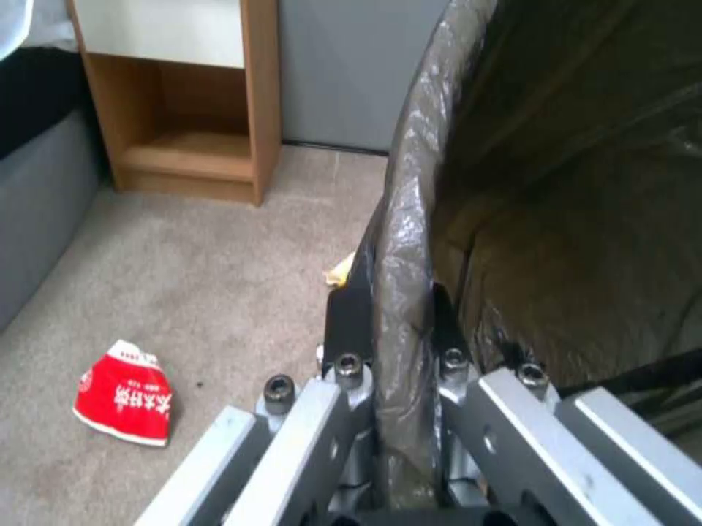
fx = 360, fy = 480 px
> Whats the length of the crushed red-and-white cup
15 centimeters.
